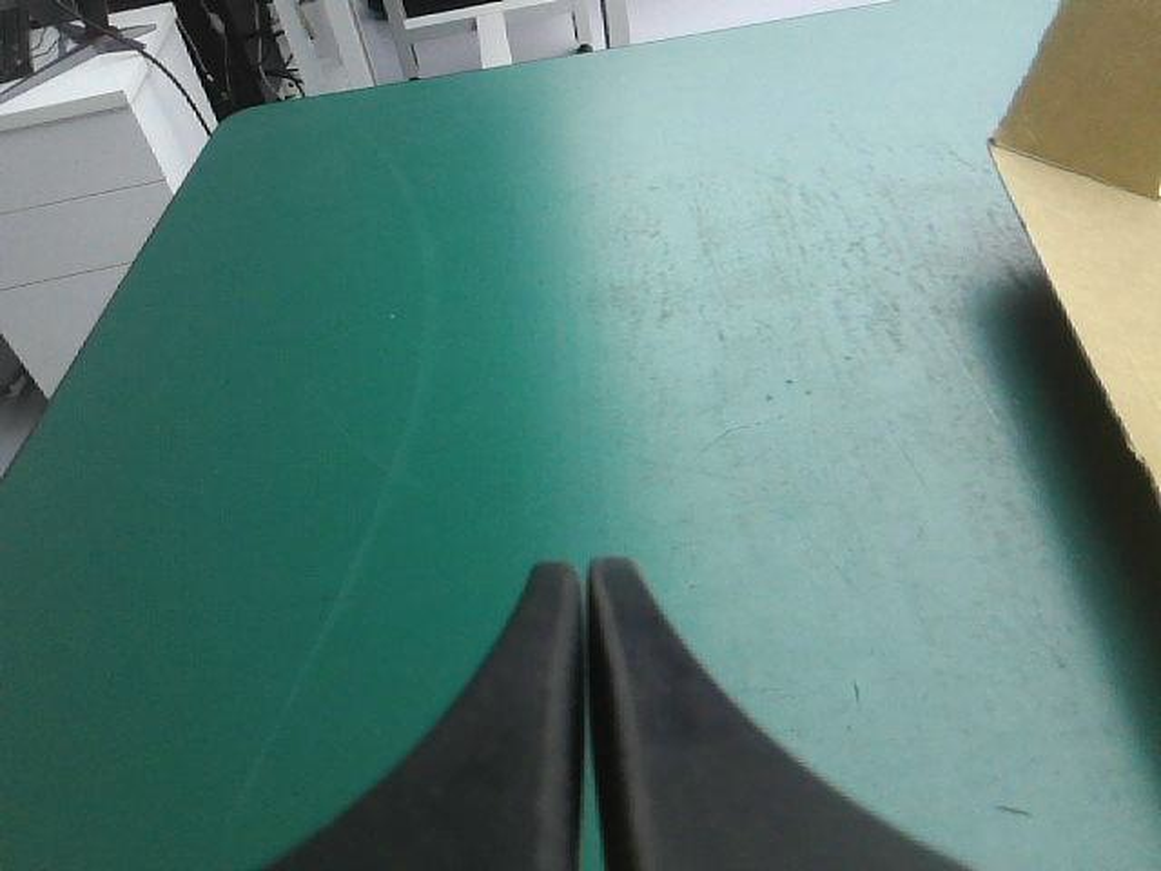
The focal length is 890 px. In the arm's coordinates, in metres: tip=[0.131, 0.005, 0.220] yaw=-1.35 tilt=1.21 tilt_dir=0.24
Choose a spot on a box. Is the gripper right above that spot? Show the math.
Box: pixel (1096, 198)
Spot straight below the gripper: below the picture
Offset right in the picture: about 0.219 m
Offset up in the picture: about 0.271 m
Picture right, in the arm's axes = (cos(yaw), sin(yaw)) = (cos(-1.35), sin(-1.35)) = (0.219, -0.976)
Picture up, in the arm's axes = (-sin(yaw), cos(yaw)) = (0.976, 0.219)
Move = offset right * picture right + offset up * picture up = 0.219 * (0.219, -0.976) + 0.271 * (0.976, 0.219) = (0.312, -0.154) m
Target = tip + move = (0.131, 0.005) + (0.312, -0.154) = (0.443, -0.149) m
Length of the move = sqrt(0.312^2 + (-0.154)^2) = 0.348 m
Lined up (within 0.02 m)? 0.348 >= 0.02, so no
